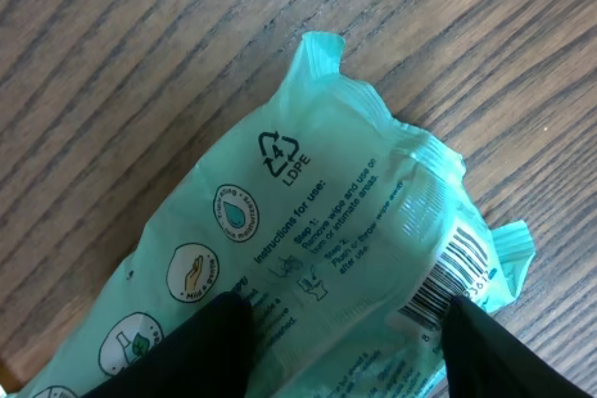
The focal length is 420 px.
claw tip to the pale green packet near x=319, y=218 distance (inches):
1.0
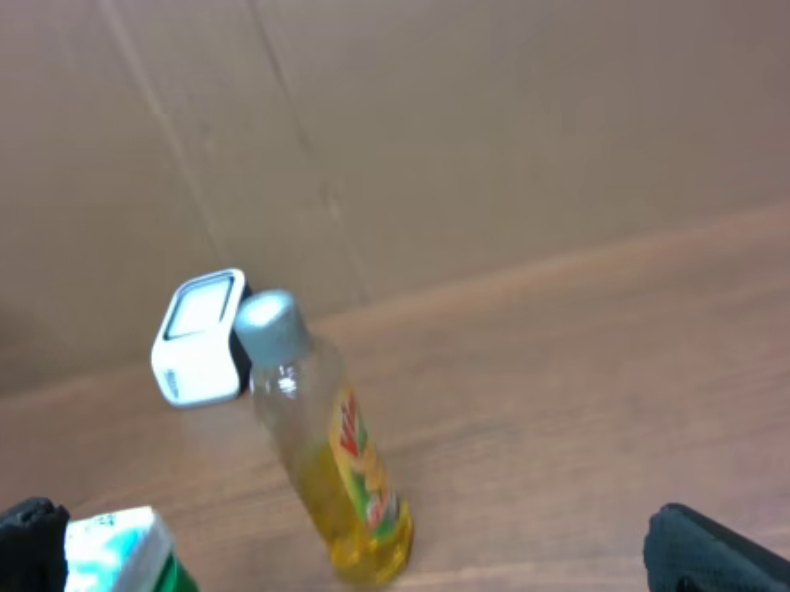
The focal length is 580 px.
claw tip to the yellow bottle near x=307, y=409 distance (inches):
7.3
